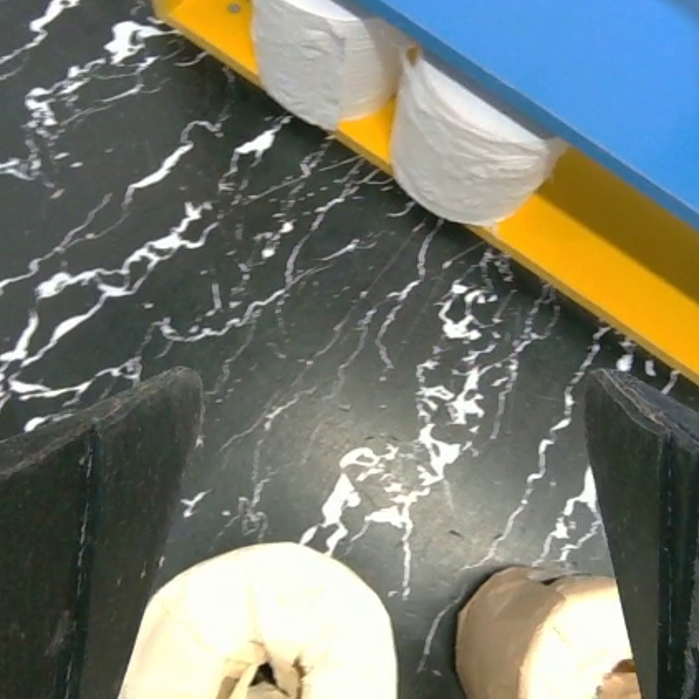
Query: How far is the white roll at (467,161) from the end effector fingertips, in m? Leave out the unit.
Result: 0.263
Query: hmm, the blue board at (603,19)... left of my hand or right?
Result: right
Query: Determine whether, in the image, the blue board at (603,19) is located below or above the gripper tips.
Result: above
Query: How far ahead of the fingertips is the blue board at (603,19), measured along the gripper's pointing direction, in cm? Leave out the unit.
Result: 27.6
